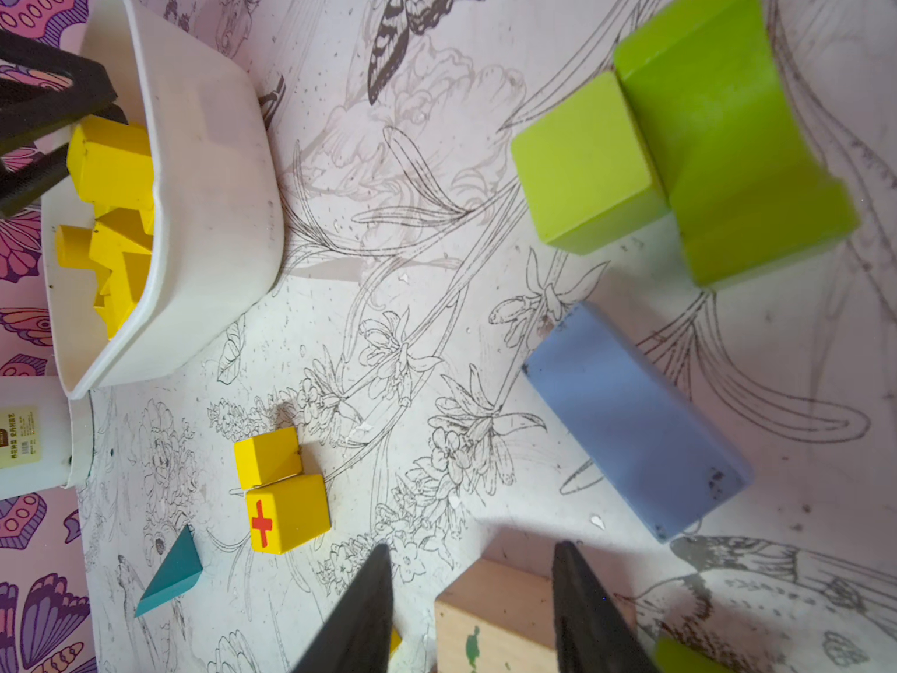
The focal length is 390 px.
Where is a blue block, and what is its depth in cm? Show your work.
Position in the image: (635, 418)
Opposite edges: (589, 455), (673, 385)
Size in pixels = √((673 − 589)² + (455 − 385)²) = 109 px
Physical size ≈ 3.0 cm
Depth = focal length × physical size / size in pixels = 390 × 3.0 / 109 = 10.7 cm
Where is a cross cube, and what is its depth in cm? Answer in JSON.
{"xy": [288, 511], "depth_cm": 19.9}
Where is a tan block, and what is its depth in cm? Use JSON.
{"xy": [496, 630], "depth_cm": 12.1}
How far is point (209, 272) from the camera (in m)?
0.19
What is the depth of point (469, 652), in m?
0.13
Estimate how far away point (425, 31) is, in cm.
16.4
